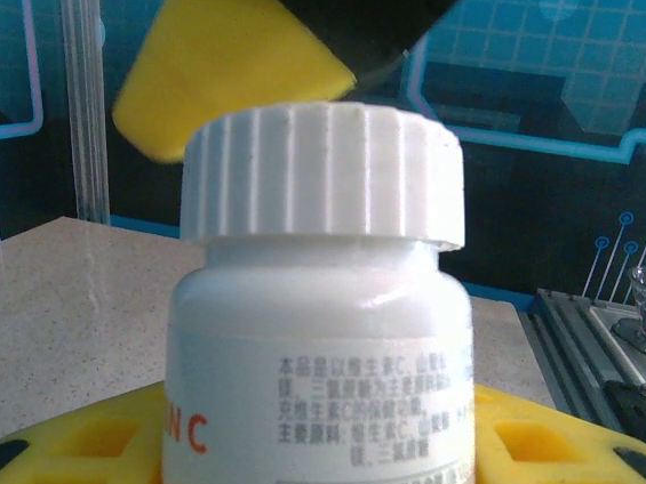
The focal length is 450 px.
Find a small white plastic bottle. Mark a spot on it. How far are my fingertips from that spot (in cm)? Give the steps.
Where the fingertips would meet: pixel (315, 398), depth ≈ 9.3 cm
Small white plastic bottle: pixel (321, 340), depth ≈ 4.4 cm
Ahead = object depth - fingertip depth = 4.4 - 9.3 = -4.9 cm
Right of the fingertips ≈ 0.0 cm
Down from the fingertips ≈ -2.4 cm
Total distance = √(ahead² + right² + down²) = √((-4.9)² + 0.0² + (-2.4)²) = 5.5 cm
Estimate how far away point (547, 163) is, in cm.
59.1
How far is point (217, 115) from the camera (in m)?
0.109
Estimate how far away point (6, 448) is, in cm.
6.3
